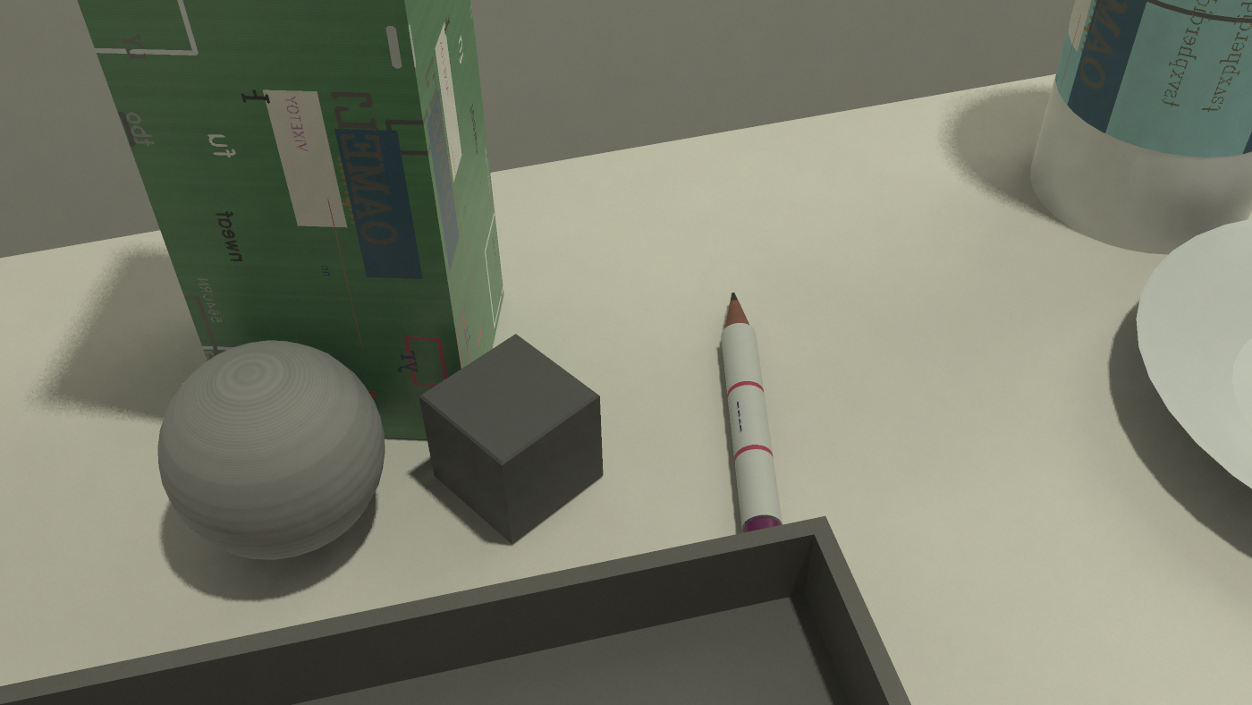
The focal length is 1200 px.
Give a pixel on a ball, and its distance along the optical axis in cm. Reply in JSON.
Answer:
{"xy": [271, 450], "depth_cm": 28.7}

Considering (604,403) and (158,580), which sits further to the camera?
(604,403)

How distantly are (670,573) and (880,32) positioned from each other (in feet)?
1.794

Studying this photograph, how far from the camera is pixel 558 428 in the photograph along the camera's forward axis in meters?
0.313

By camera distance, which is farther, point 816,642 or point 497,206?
point 497,206

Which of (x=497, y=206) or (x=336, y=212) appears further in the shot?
(x=497, y=206)

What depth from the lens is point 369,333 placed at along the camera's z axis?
0.324 meters

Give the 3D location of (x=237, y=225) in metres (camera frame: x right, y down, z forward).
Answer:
(-0.097, -0.032, 0.301)

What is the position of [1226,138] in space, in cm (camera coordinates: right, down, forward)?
(18.8, -6.7, 37.7)

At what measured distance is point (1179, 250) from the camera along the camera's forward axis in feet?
1.247

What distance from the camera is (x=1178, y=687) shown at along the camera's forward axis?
29.4 cm

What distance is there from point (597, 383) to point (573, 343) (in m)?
0.020

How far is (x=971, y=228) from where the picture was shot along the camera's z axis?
422 mm

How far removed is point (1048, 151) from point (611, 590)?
238mm

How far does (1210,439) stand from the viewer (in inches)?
12.82

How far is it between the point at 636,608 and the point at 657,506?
4.4 cm

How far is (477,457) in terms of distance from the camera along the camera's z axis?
0.313 m

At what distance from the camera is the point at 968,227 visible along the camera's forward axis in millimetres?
422
